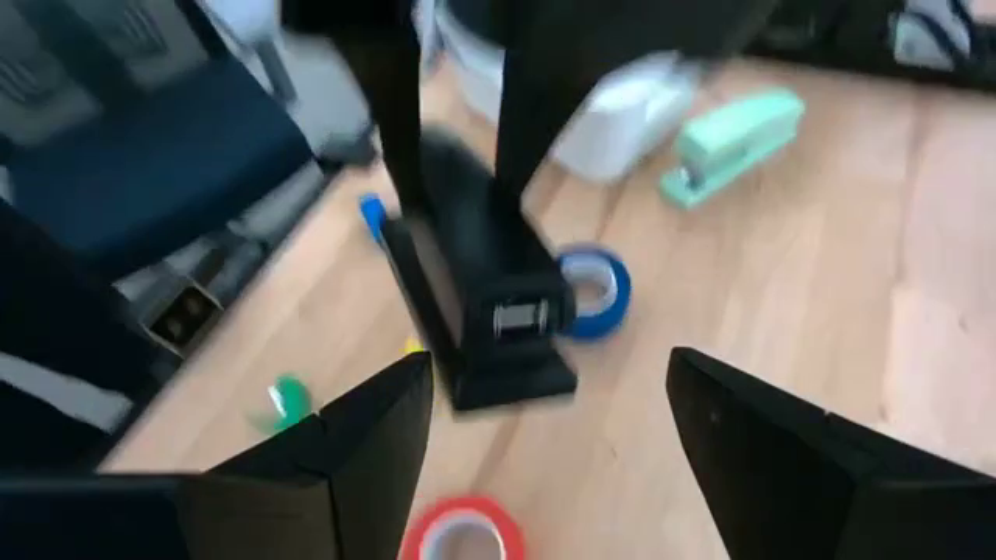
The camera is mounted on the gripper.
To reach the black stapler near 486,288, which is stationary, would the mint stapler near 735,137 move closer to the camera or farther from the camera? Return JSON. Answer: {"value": "closer"}
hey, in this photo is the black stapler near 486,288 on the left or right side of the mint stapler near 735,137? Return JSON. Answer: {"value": "left"}
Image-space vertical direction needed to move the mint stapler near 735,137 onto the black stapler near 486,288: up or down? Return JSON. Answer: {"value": "down"}
